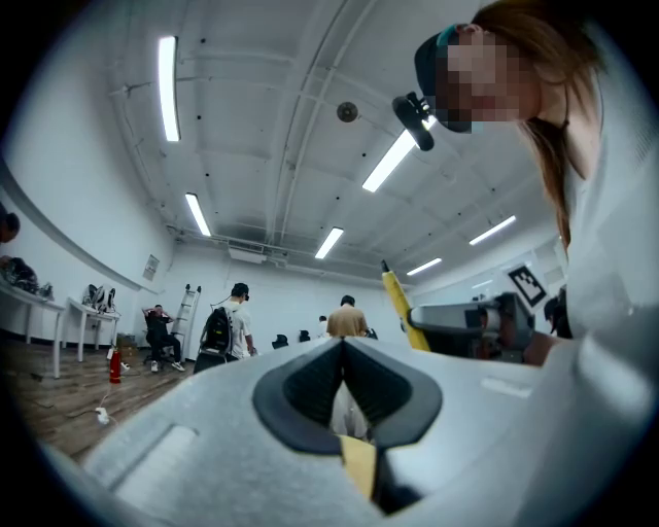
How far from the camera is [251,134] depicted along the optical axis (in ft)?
5.191

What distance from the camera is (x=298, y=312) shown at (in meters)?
3.676

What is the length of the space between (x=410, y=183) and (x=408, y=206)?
0.591m

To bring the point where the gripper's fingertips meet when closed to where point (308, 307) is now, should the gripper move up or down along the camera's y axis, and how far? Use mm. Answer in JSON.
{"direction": "down", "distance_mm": 1137}

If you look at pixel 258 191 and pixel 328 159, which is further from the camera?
pixel 258 191

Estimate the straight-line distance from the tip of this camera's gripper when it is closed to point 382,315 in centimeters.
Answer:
512.1

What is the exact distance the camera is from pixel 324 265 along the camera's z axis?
4.269m

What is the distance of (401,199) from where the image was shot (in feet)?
9.303

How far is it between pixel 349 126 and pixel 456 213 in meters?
3.180

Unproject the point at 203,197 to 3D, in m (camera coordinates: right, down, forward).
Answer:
(-2.503, -1.218, 2.329)

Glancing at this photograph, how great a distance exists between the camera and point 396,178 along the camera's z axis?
2.451 metres

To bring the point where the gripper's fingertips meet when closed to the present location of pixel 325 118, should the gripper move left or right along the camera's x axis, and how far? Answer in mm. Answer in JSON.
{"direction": "left", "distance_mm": 116}

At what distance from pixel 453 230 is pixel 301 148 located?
3.871m

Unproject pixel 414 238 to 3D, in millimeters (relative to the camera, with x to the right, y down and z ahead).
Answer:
(2260, -634, 4090)

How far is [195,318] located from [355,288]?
13.910 feet

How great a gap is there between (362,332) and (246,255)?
10.092 ft

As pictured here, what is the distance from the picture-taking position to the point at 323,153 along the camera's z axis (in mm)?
2021

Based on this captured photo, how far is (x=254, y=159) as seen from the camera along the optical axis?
74.66 inches

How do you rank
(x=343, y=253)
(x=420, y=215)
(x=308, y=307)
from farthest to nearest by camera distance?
(x=343, y=253), (x=308, y=307), (x=420, y=215)

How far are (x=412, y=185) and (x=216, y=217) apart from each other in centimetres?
407.9

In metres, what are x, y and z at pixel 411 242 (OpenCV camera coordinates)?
(2.254, -0.537, 4.272)

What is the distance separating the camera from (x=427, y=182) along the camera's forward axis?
2481mm

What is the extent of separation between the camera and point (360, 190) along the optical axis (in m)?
2.685

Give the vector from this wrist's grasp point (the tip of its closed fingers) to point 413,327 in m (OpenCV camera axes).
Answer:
(0.085, 0.026, 0.053)

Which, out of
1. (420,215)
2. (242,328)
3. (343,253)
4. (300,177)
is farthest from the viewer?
(343,253)

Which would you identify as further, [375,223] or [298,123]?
[375,223]
